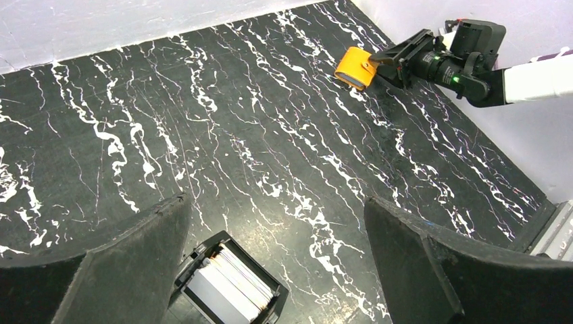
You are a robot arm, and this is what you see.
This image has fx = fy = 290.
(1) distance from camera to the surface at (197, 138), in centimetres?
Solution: 48.8 cm.
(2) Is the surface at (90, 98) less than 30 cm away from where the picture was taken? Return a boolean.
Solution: False
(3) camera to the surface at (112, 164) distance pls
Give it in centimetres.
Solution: 43.1 cm.
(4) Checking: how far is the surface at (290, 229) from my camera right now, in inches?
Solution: 17.8 in.
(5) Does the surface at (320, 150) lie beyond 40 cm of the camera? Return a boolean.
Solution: True
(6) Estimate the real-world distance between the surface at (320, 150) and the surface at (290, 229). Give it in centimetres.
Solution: 16.4 cm.
